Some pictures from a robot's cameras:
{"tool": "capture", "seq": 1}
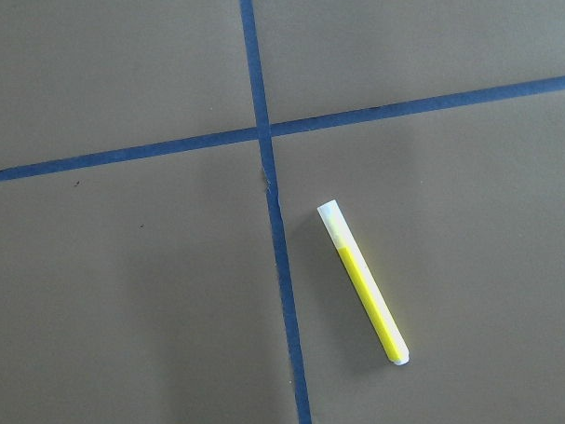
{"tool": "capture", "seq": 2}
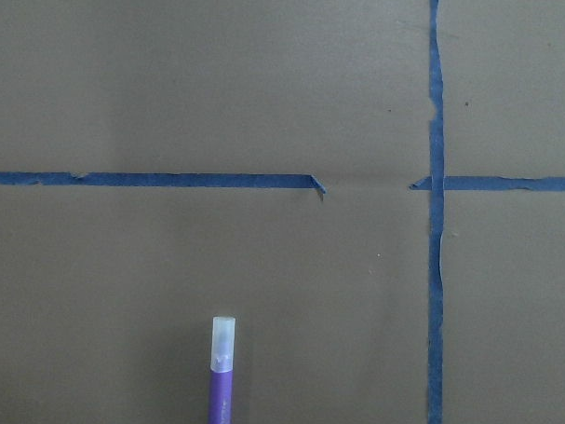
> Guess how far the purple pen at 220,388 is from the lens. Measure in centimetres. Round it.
30 centimeters
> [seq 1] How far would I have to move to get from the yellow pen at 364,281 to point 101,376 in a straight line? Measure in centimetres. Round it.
23 centimeters
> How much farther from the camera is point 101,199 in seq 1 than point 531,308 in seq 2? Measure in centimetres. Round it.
5 centimeters
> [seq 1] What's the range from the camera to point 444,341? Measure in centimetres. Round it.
33 centimeters
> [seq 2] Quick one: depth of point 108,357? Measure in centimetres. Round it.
32 centimeters
